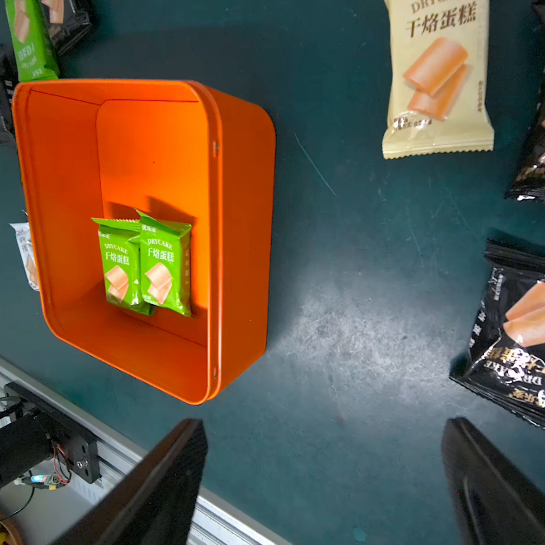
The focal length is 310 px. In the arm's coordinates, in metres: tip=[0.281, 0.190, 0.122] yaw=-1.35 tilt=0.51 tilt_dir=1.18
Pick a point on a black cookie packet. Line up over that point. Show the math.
Black cookie packet: at (539, 292)
Spot straight below the gripper: (395, 321)
Offset right in the image ≈ 0.069 m
Offset up in the image ≈ 0.031 m
Image right, in the arm's axes = (cos(yaw), sin(yaw)) = (cos(-1.35), sin(-1.35)) = (0.219, -0.976)
Image up, in the arm's axes = (-sin(yaw), cos(yaw)) = (0.976, 0.219)
Move = offset right × image right + offset up × image up = 0.069 × (0.219, -0.976) + 0.031 × (0.976, 0.219) = (0.045, -0.061) m
New position = tip + move = (0.281, 0.190) + (0.045, -0.061) = (0.326, 0.129) m
Length of the move = √(0.045² + (-0.061)²) = 0.076 m
Lined up already (within 0.02 m)? 0.076 ≥ 0.02, so no
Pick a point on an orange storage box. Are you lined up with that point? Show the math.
Orange storage box: at (166, 148)
Spot straight below the gripper: (395, 321)
Offset right in the image ≈ -0.187 m
Offset up in the image ≈ 0.111 m
Image right, in the arm's axes = (cos(yaw), sin(yaw)) = (cos(-1.35), sin(-1.35)) = (0.219, -0.976)
Image up, in the arm's axes = (-sin(yaw), cos(yaw)) = (0.976, 0.219)
Move = offset right × image right + offset up × image up = -0.187 × (0.219, -0.976) + 0.111 × (0.976, 0.219) = (0.067, 0.207) m
New position = tip + move = (0.281, 0.190) + (0.067, 0.207) = (0.348, 0.397) m
Length of the move = √(0.067² + 0.207²) = 0.218 m
Lined up (within 0.02 m)? 0.218 ≥ 0.02, so no
